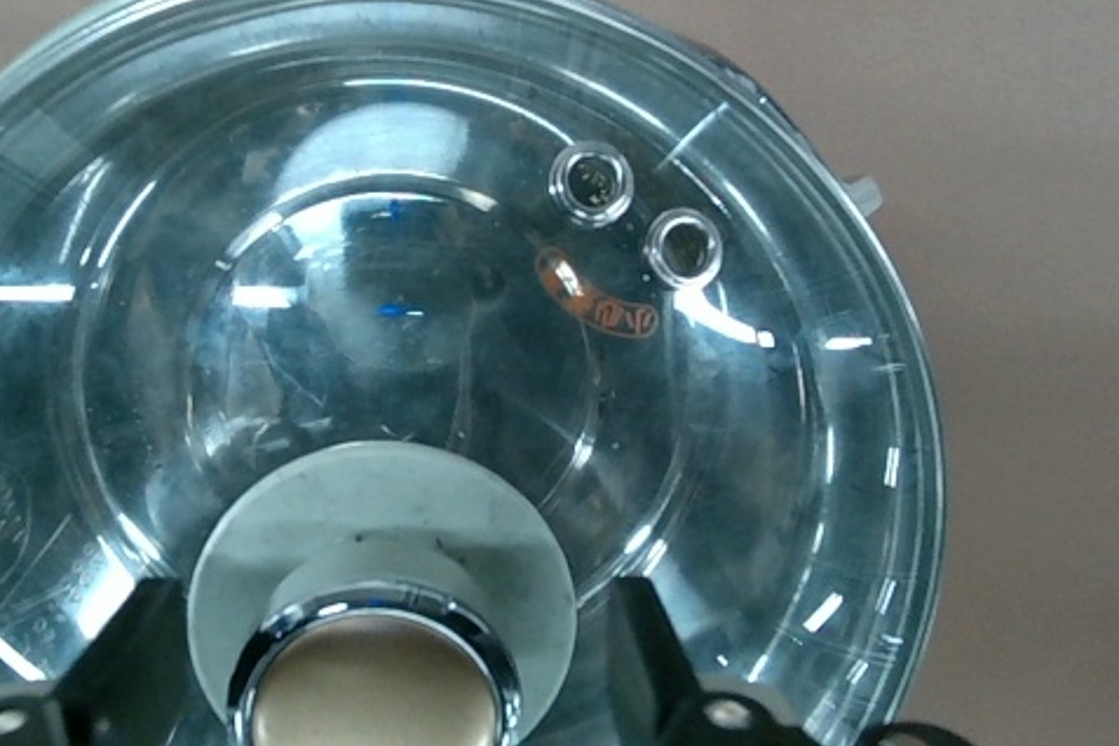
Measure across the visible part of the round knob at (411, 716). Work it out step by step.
Physical size ≈ 3.8 cm
Edges: (252, 716), (498, 716)
Apparent size = 498 - 252 = 246 px
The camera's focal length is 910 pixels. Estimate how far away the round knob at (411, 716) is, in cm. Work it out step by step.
Depth = focal length * physical size / apparent size = 910 * 3.8 / 246 = 14.1 cm
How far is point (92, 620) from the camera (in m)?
0.231
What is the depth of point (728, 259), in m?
0.202
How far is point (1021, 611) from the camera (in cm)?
36.4
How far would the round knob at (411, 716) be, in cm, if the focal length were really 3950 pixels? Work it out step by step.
Depth = focal length * physical size / apparent size = 3950 * 3.8 / 246 = 61.0 cm
